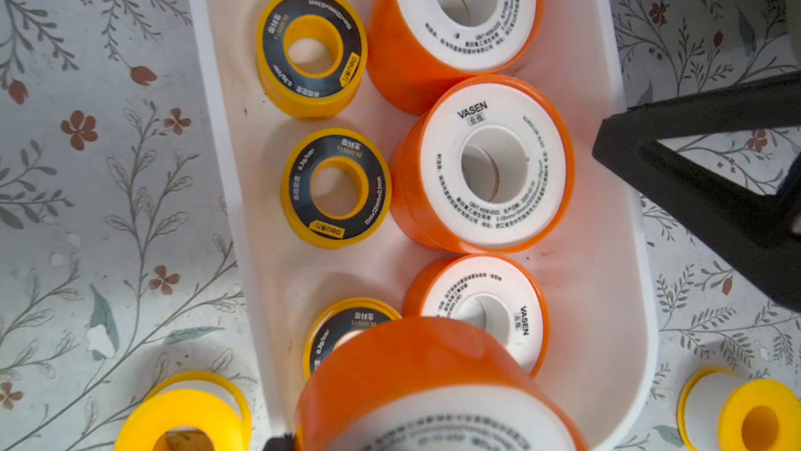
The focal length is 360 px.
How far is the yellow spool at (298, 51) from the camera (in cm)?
17.8
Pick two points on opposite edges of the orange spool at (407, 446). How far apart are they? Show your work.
Physical size ≈ 6.1 cm
Edges: (296, 446), (586, 446)
Size in pixels = 586 − 296 = 290 px
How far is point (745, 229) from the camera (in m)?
0.114
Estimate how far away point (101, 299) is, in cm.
17.8
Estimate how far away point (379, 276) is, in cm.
19.6
